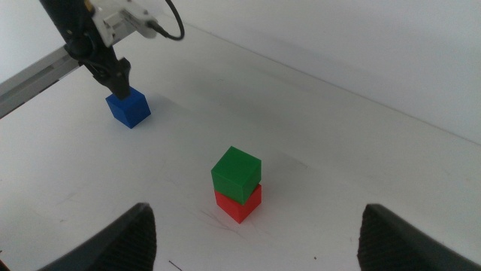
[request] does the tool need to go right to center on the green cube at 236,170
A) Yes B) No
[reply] B
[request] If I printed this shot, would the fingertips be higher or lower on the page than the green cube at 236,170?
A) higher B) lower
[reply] B
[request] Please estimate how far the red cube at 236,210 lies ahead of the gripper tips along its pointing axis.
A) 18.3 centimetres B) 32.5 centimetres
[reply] B
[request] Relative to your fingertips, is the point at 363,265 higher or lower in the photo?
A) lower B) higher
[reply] A
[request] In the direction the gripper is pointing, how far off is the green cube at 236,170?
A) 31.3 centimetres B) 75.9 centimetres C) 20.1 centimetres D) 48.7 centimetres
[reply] A
